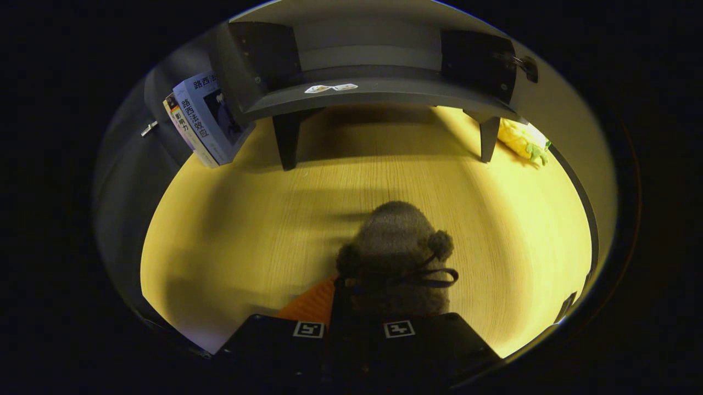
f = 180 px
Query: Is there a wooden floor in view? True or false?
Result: true
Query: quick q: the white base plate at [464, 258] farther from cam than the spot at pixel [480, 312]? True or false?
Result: No white base plate in view, so I can't say.
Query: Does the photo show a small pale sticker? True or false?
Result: true
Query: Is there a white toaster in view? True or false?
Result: false
